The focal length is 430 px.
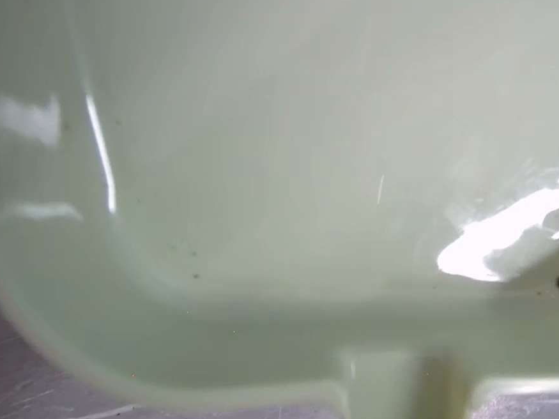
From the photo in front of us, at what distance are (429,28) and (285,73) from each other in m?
0.030

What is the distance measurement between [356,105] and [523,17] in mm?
37

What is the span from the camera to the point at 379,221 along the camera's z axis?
87mm

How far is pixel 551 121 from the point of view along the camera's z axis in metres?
0.076

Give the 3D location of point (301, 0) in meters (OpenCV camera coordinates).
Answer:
(0.005, -0.038, 0.088)

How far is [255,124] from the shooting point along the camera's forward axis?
0.303 ft

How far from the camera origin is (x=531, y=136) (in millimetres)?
77

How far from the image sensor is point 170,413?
265mm

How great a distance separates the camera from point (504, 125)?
0.257ft

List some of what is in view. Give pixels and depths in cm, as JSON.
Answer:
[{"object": "pale green dustpan", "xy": [363, 116], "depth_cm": 8.6}]

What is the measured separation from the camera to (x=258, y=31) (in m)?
0.091

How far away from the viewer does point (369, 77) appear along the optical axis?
85 millimetres

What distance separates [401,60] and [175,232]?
0.057 metres

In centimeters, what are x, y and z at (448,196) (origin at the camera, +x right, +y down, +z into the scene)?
(3.4, -0.3, 8.2)
